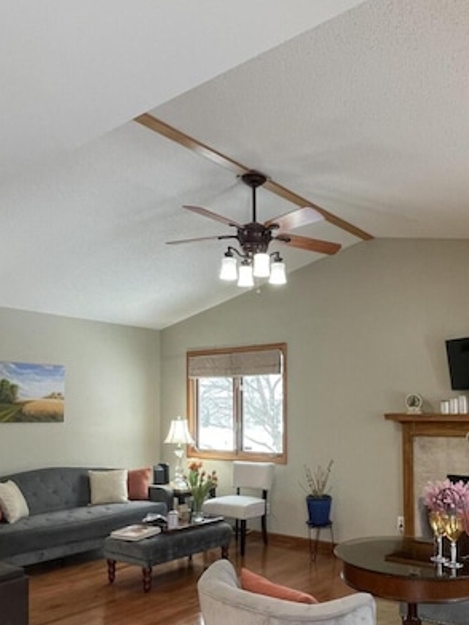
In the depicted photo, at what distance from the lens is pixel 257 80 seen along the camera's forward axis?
300cm

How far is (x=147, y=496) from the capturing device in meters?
6.48

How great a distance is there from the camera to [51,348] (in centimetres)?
650

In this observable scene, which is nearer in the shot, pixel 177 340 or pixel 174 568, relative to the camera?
pixel 174 568

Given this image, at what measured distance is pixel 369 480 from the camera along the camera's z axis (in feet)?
17.9

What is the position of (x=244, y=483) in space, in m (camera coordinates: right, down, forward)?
(0.13, 2.00, 6.28)

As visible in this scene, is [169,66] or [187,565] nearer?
[169,66]

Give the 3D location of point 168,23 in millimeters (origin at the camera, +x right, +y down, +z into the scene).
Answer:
(-183, -828, 1846)

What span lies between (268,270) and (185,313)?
363cm

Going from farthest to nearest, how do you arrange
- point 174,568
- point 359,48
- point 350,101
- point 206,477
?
point 206,477
point 174,568
point 350,101
point 359,48

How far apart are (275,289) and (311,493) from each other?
7.71 ft

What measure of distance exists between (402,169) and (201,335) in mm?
4035

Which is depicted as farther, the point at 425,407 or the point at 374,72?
the point at 425,407

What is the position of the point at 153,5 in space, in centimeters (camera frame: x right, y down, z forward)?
(-22, -84, 178)

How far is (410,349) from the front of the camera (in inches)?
213

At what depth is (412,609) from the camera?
8.11 ft

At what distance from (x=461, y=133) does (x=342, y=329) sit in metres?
3.14

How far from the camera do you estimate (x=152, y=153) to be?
13.0 ft

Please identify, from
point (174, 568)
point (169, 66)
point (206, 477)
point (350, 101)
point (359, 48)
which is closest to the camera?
point (169, 66)

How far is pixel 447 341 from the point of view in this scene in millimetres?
5069

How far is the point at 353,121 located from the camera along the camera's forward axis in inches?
127

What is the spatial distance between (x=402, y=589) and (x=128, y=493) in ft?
15.3

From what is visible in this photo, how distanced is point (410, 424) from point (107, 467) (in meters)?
3.60
